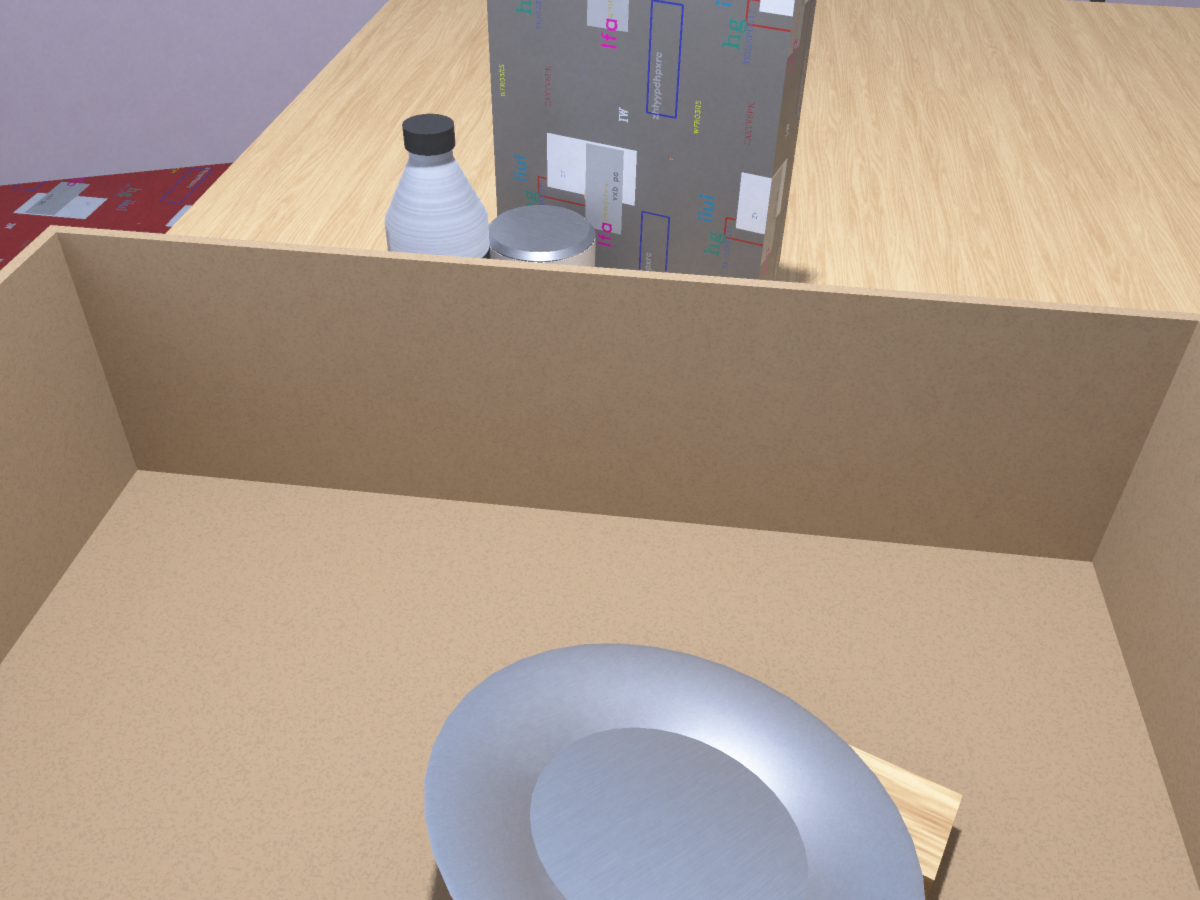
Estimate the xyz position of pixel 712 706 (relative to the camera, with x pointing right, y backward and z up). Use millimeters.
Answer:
(53, -501, -121)

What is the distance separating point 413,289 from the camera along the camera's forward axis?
0.563m

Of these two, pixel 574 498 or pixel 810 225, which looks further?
pixel 810 225

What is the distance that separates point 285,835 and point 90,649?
165 millimetres

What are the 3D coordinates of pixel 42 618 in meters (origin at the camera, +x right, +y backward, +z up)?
(-0.303, -0.578, -0.091)

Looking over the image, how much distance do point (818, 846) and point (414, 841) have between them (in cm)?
17.9

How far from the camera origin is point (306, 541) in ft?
2.058

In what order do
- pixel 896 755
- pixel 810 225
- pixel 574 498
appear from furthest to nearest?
pixel 810 225 > pixel 574 498 > pixel 896 755

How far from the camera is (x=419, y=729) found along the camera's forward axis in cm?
52.7

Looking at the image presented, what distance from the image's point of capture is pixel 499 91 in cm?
71.4

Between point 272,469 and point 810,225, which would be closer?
point 272,469

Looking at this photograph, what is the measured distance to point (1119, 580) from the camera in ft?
1.917

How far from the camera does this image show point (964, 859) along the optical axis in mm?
479

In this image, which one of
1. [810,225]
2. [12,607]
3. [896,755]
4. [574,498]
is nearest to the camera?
[896,755]

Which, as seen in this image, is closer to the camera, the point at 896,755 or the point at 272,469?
the point at 896,755

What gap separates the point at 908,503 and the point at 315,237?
56.2 centimetres

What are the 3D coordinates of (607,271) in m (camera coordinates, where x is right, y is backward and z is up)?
(0.004, -0.546, 0.091)

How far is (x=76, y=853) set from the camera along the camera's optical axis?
47.4cm

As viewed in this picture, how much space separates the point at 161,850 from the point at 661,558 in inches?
11.70

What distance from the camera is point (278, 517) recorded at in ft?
2.109

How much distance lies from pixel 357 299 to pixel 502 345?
3.19 inches

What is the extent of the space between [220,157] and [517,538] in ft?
8.186

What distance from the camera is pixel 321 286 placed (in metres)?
0.569
